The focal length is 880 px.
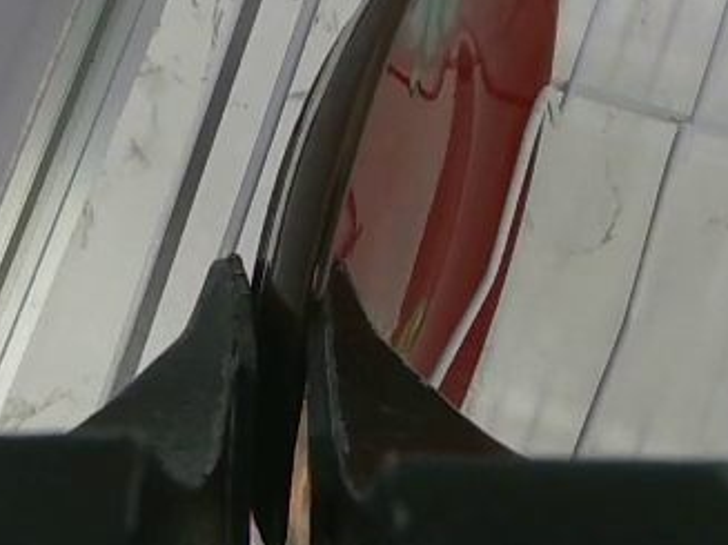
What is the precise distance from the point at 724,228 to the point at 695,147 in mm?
24

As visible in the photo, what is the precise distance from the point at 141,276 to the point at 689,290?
0.551ft

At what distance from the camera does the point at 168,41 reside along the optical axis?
0.917 feet

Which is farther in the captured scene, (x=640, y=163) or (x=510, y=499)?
(x=640, y=163)

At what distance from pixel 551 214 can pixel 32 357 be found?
0.175 metres

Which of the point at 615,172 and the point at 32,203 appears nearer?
the point at 615,172

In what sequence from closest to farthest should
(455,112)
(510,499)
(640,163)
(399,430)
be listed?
(510,499)
(399,430)
(455,112)
(640,163)

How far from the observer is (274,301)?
0.119 m

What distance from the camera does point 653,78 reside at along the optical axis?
10.23 inches

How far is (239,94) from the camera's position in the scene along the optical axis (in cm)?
27.7

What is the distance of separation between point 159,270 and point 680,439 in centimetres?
16.5

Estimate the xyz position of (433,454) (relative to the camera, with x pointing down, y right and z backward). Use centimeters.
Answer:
(0.7, 0.3, -3.5)

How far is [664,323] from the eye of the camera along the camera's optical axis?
10.34 inches

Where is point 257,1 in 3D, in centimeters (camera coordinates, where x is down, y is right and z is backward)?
(-8.8, -3.5, -27.5)

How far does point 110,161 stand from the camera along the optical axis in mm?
284

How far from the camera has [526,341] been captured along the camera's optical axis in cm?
26.8

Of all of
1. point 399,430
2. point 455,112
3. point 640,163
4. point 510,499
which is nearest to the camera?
point 510,499

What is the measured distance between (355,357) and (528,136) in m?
0.170

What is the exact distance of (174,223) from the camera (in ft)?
0.924

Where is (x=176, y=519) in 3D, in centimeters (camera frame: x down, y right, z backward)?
(1.2, -0.9, -4.5)

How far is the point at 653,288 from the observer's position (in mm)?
263

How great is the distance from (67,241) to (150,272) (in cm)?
3.3

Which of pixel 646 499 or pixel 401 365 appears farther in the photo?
pixel 401 365
